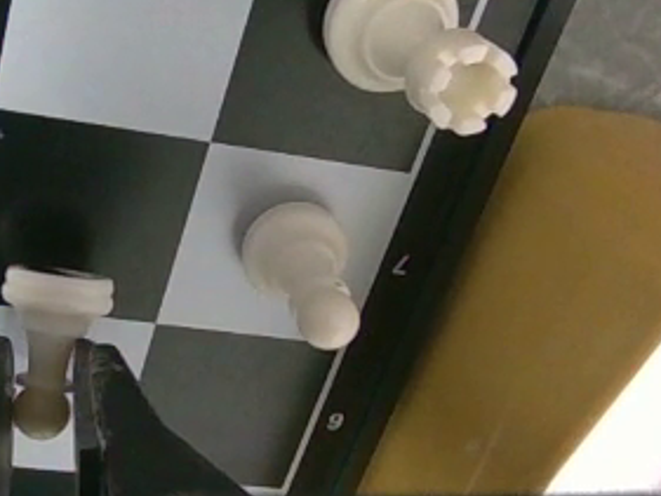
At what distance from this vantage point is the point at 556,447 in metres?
0.149

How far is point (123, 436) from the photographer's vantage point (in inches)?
3.79

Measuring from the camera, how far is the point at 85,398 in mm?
108

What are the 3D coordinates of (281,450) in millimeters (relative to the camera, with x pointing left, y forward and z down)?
(9, 180, 35)

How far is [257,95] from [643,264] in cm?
5.5

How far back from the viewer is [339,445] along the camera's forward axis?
0.604ft

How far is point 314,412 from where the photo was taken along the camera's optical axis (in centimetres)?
17.8

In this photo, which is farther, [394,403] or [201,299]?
[394,403]

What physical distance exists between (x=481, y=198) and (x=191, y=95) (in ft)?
0.165

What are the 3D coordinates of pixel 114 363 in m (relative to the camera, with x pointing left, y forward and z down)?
(0.026, 0.122, 0.014)

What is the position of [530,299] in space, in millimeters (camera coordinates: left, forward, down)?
(-28, 161, 7)

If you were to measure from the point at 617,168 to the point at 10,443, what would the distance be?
97 mm

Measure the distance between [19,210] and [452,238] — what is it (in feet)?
0.222

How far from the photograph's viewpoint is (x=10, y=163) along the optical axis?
13.7 cm

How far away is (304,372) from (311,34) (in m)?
0.058

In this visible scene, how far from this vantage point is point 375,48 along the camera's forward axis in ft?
0.446

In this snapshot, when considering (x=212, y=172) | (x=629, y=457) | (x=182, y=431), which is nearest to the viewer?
(x=212, y=172)

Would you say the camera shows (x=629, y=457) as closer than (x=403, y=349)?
No

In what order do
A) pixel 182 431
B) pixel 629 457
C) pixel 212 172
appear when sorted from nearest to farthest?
1. pixel 212 172
2. pixel 182 431
3. pixel 629 457

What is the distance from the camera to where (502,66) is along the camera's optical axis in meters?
0.122

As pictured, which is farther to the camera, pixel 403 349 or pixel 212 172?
pixel 403 349

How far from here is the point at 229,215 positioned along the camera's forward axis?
153 millimetres

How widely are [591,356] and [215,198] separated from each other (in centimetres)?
5.5
